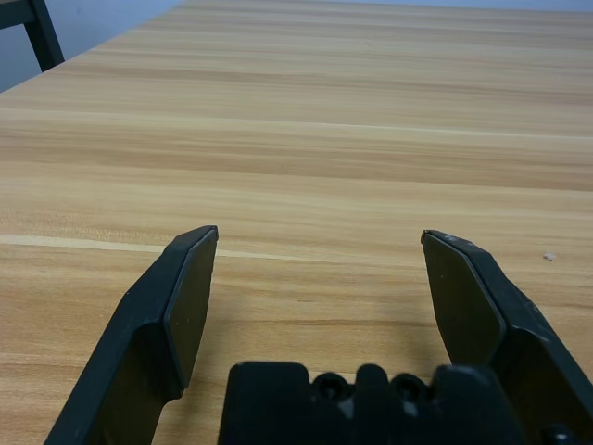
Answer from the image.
Q1. What depth does the camera see pixel <359, 363> at?
(A) 0.077 metres
(B) 0.134 metres
(C) 0.026 metres
(D) 0.045 metres
A1. B

Q2. Check: pixel <574, 135> nearer than 0.1 metres to camera?
(A) Yes
(B) No
A2. B

Q3. Say which is nearer to the lens: pixel <364, 120> or pixel <382, 332>.
(A) pixel <382, 332>
(B) pixel <364, 120>
A3. A

Q4. Depth reading at pixel <310, 204>?
(A) 0.111 metres
(B) 0.214 metres
(C) 0.412 metres
A4. B

Q5. Let me check the distance from pixel <364, 120> to pixel <382, 332>.
(A) 0.036 metres
(B) 0.121 metres
(C) 0.066 metres
(D) 0.222 metres
A5. D

